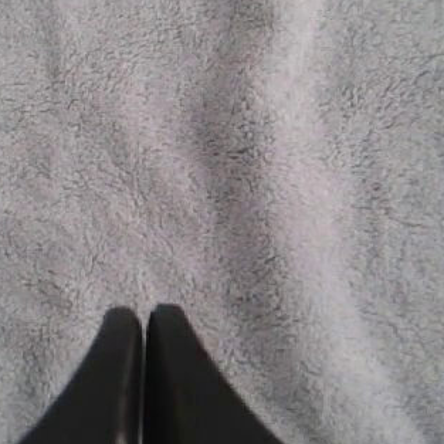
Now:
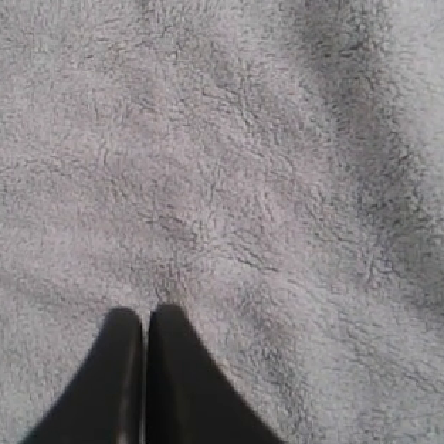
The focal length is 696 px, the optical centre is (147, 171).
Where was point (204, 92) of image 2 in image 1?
[100, 168]
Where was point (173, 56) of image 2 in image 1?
[76, 128]
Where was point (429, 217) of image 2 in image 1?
[286, 317]
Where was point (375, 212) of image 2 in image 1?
[240, 304]
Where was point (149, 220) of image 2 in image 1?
[27, 282]
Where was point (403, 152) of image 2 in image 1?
[271, 253]
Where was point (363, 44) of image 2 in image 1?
[249, 150]
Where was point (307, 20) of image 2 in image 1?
[202, 119]
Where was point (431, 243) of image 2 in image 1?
[285, 340]
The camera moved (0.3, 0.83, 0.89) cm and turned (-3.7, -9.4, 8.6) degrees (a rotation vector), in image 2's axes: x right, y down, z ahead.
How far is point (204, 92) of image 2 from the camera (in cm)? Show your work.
In image 1: (100, 168)
Lens distortion: small
Corrected for the turn = (100, 168) rotated by (3.7, 9.4, -8.6) degrees = (211, 121)
Disparity in y = 121 − 92 = 29 px
Pixels from centre = 121 − 171 = -50 px
Depth = (focal length × move down − pixels from centre × move ahead) ÷ disparity = (696 × 0.83 − (-50) × 0.89) ÷ 29 = (577.68 − (-44.5)) ÷ 29 = 622.18 ÷ 29 = 21.5 cm
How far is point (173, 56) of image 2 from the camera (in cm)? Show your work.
In image 1: (76, 128)
Lens distortion: small
Corrected for the turn = (76, 128) rotated by (3.7, 9.4, -8.6) degrees = (181, 86)
Disparity in y = 86 − 56 = 30 px
Pixels from centre = 86 − 171 = -85 px
Depth = (focal length × move down − pixels from centre × move ahead) ÷ disparity = (696 × 0.83 − (-85) × 0.89) ÷ 30 = (577.68 − (-75.65)) ÷ 30 = 653.33 ÷ 30 = 21.8 cm
